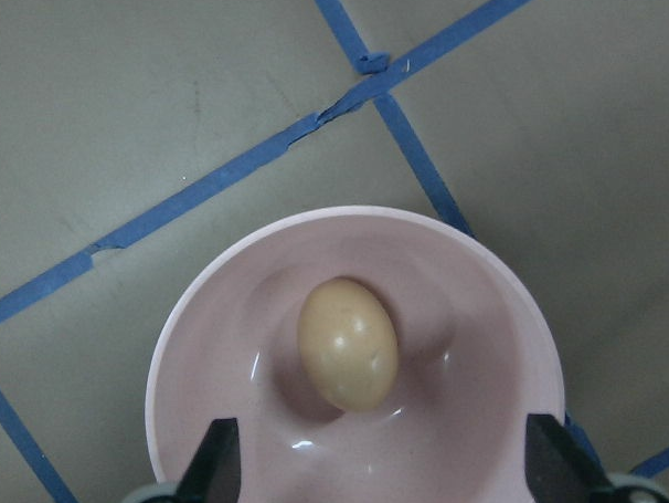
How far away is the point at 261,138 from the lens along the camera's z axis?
0.23m

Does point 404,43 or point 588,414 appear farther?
point 588,414

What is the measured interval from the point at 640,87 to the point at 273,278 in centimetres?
19.0

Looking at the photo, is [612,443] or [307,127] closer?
[307,127]

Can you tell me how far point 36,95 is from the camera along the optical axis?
0.23m

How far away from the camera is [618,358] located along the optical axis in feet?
0.81

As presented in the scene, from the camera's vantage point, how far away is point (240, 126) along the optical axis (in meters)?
0.23

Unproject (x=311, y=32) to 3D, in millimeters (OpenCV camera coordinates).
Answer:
(-10, -98, 229)

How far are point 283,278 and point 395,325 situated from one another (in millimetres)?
57

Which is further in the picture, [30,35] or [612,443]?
[612,443]

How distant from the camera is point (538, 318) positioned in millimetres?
181

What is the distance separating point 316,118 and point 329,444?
151 millimetres

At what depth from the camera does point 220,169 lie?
23.5cm

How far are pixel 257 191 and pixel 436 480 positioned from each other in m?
0.15

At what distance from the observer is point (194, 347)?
19.8 cm

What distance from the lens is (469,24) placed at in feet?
0.75

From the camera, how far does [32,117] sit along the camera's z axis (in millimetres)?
232

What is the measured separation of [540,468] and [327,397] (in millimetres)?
102

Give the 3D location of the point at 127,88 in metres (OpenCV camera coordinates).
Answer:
(-0.093, -0.073, 0.231)

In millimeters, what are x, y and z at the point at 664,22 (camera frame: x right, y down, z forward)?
(151, -105, 230)

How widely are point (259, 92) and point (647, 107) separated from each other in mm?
179
